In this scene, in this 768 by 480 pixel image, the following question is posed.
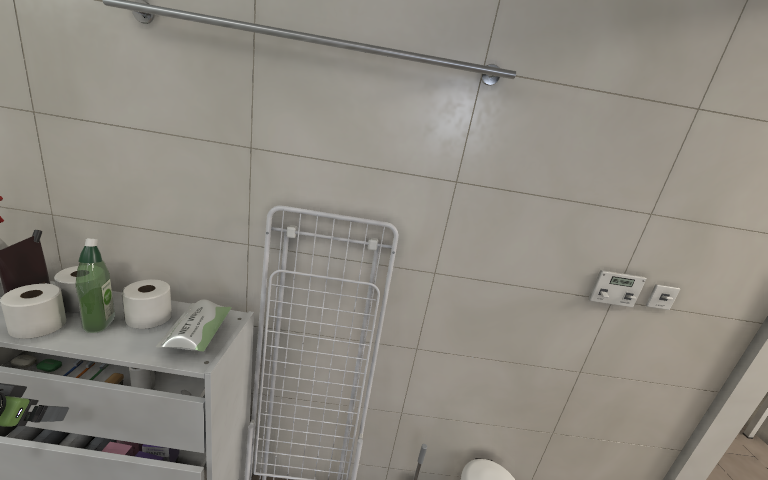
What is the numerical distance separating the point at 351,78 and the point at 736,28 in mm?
982

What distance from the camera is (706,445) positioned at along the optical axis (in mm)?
1348

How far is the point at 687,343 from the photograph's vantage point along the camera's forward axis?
1.227 m

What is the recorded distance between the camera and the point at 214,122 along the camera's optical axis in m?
0.985

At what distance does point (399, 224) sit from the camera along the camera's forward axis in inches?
42.73

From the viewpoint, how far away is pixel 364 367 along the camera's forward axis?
4.197ft

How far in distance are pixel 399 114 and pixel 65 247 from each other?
44.44 inches

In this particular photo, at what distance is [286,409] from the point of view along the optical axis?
1.354 metres

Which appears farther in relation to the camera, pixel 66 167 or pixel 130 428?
pixel 66 167

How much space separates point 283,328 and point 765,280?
5.211 ft

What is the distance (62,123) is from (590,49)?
4.741 feet

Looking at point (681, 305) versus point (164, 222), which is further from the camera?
point (681, 305)

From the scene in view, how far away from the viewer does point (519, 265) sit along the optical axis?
113.0 cm

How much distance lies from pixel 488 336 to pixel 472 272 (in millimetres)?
257

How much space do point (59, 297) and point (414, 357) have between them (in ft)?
3.433

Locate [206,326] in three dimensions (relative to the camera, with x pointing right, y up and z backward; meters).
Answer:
(-0.473, -0.231, -0.943)

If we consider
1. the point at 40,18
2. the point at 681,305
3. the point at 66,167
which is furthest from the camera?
the point at 681,305

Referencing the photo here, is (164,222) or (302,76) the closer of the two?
(302,76)

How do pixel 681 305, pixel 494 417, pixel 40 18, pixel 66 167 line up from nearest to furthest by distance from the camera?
1. pixel 40 18
2. pixel 66 167
3. pixel 681 305
4. pixel 494 417

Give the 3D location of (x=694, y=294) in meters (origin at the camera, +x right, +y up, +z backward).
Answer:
(1.018, -0.179, -1.159)

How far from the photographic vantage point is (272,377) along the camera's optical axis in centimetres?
121.1

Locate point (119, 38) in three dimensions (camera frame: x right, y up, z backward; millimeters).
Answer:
(-684, 521, -915)

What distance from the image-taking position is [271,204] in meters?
1.067
